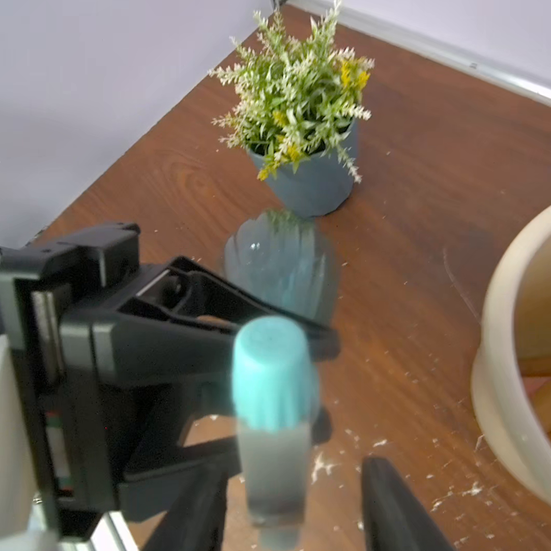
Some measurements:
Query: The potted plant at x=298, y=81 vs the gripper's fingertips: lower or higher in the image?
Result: In the image, the potted plant at x=298, y=81 appears higher than the gripper's fingertips.
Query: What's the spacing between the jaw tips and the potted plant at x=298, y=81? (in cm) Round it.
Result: It's 32 centimeters.
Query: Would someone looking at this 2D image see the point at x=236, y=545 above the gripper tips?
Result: No.
